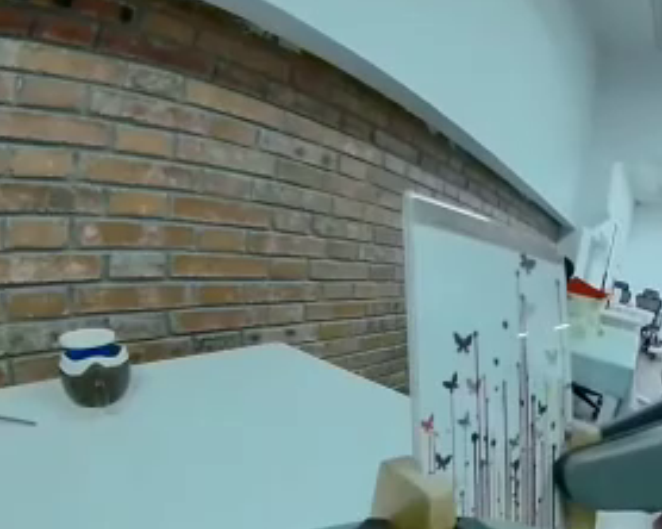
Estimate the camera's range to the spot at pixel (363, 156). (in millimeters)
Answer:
1065 mm
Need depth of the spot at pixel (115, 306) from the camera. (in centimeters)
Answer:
67.9 cm
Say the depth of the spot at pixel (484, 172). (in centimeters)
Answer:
156.4 cm
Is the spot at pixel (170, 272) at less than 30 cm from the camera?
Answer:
no
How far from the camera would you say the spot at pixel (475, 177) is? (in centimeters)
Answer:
151.0 cm
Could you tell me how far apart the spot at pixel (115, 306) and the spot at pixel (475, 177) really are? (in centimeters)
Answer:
140.2 cm
